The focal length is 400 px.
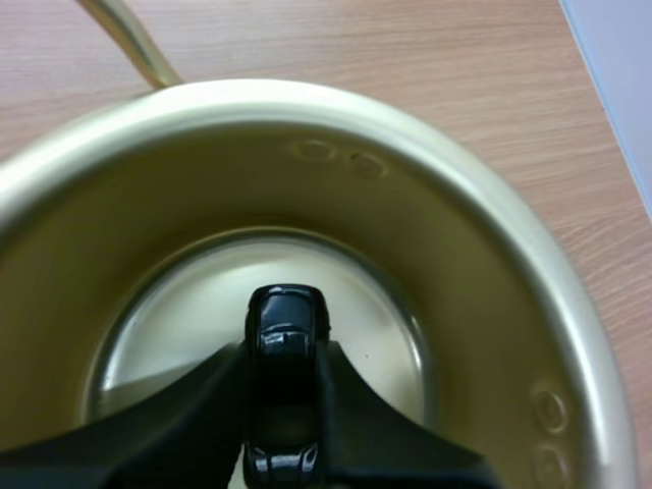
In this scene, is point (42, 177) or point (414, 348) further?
point (414, 348)

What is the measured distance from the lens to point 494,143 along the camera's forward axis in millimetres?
188

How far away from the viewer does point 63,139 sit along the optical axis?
9.0 centimetres

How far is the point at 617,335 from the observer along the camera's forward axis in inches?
6.95

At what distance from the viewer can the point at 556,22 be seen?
20.9cm

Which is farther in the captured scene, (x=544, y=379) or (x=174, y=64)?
(x=174, y=64)

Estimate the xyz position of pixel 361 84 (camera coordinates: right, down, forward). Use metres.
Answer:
(0.015, -0.076, 0.183)

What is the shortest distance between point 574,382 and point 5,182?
13.7cm

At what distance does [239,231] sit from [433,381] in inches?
3.69

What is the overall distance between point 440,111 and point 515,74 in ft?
0.160

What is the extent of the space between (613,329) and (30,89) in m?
0.268

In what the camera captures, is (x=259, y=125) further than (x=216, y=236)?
No

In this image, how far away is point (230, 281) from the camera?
0.150m

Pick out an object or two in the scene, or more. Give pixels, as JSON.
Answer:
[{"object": "small glossy black car", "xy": [287, 337]}]

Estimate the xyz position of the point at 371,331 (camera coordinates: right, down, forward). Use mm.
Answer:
(17, 32, 154)

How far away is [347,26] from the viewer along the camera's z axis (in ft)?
0.619

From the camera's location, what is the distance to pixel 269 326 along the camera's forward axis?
0.112m

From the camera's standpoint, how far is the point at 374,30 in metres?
0.191
